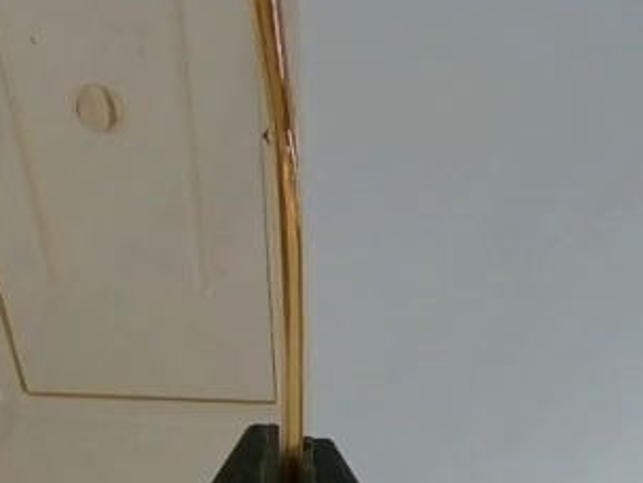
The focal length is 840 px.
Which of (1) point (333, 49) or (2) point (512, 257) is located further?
(2) point (512, 257)

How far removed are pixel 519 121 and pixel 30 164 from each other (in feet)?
1.343

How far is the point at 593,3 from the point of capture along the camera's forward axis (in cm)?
52.3

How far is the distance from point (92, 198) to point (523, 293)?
0.464m

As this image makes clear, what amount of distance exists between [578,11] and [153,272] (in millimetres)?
393

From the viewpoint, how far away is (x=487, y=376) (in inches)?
26.06

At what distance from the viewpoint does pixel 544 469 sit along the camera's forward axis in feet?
2.375

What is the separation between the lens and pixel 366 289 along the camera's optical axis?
24.24 inches

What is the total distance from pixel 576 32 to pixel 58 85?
409mm

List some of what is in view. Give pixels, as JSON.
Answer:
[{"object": "amber see-through bin", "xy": [94, 231]}]

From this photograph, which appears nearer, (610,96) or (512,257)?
(610,96)

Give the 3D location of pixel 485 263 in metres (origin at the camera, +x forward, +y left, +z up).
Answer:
(0.609, -0.119, -0.017)

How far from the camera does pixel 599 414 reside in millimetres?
692

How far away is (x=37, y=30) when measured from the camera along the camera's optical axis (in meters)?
0.193

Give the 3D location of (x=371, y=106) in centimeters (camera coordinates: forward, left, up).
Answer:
(55.3, -3.2, 8.6)

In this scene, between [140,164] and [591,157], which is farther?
[591,157]

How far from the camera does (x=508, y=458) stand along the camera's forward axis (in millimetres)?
715

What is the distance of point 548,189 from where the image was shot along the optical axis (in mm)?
580
